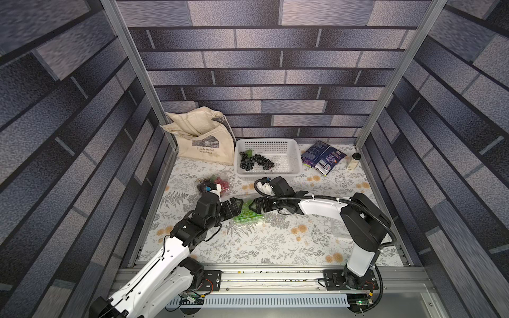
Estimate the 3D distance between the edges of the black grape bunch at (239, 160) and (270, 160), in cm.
17.6
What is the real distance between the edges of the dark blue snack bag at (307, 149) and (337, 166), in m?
0.20
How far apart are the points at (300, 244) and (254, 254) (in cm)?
20.7
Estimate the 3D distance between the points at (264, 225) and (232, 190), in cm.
25.3
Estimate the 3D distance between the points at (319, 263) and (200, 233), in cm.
53.0
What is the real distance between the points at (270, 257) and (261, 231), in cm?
11.5
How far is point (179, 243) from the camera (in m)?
0.52
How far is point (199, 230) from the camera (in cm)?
55.6
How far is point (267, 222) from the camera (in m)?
0.91
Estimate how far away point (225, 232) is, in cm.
88.4
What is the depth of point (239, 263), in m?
0.81
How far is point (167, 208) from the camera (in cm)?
95.7
